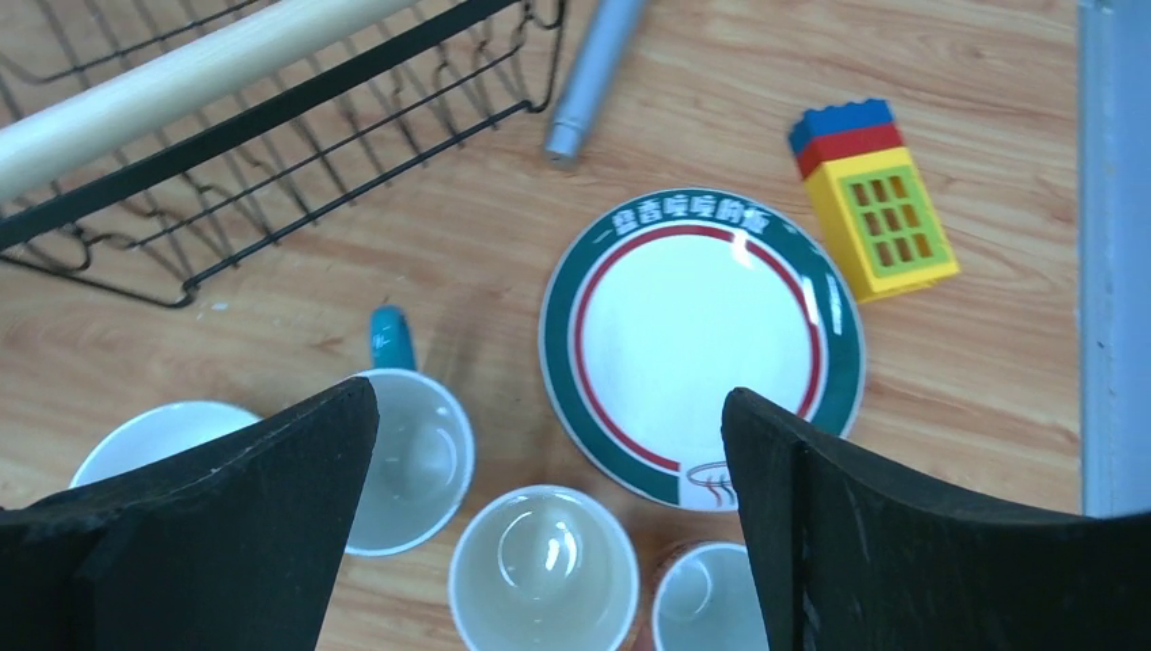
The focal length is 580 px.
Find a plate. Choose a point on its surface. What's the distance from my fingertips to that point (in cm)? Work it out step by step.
Where the fingertips would meet: at (546, 392), depth: about 14.9 cm
Plate: at (701, 305), depth: about 37.7 cm
Forward = object depth - fingertip depth = 37.7 - 14.9 = 22.8 cm
Right of the fingertips: about 9.1 cm
Down from the fingertips: about -2.9 cm
Distance = sqrt(forward^2 + right^2 + down^2) = sqrt(22.8^2 + 9.1^2 + (-2.9)^2) = 24.7 cm
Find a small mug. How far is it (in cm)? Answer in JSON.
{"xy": [421, 467], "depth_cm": 30.7}
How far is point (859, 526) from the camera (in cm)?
7.6
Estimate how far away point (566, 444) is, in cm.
36.7
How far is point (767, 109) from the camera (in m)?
0.439
